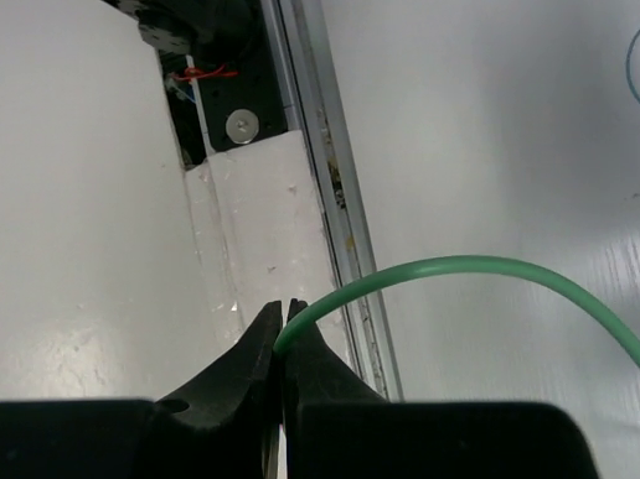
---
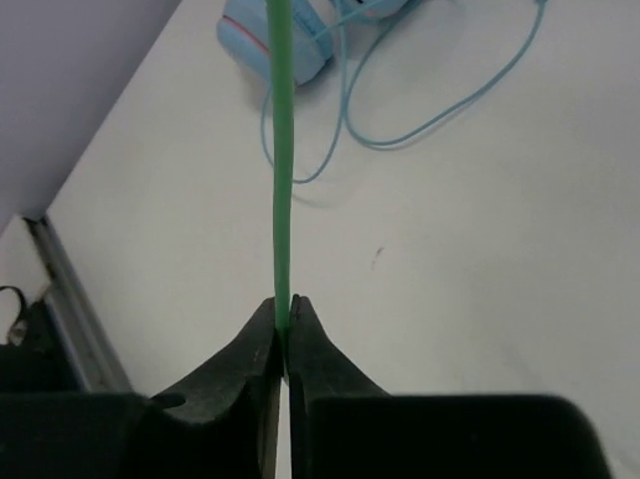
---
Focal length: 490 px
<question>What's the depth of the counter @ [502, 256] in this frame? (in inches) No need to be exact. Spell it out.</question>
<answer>Nine inches.</answer>
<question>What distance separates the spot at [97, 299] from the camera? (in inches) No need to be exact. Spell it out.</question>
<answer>Seventeen inches.</answer>
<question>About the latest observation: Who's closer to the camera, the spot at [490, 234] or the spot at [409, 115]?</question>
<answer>The spot at [490, 234].</answer>
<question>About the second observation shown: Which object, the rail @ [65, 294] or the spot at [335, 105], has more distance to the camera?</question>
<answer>The rail @ [65, 294].</answer>
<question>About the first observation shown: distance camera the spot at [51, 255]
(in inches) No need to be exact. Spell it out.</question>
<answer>Nineteen inches.</answer>
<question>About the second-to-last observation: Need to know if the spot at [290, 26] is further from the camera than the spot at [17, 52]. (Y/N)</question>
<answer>N.</answer>
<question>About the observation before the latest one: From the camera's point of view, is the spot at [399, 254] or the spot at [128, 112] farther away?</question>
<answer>The spot at [128, 112].</answer>
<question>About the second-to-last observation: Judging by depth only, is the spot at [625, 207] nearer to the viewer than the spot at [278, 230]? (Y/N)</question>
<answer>Y.</answer>
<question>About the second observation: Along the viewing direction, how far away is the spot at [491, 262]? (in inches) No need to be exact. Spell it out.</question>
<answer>Nine inches.</answer>
